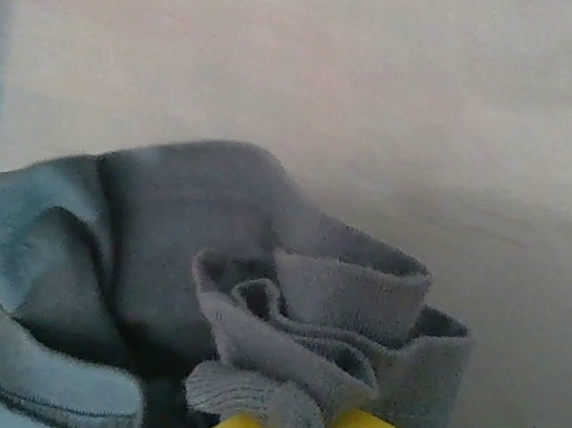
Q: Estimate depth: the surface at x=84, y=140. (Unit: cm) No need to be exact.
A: 38 centimetres
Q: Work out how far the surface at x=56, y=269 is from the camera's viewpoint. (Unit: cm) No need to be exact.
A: 18 centimetres
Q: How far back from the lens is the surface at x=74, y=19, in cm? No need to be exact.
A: 40 centimetres
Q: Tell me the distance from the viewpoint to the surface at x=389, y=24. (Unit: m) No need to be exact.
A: 0.21 metres
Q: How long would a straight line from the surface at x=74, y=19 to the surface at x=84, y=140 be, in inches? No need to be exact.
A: 4 inches
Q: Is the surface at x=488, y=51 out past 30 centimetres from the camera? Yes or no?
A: no
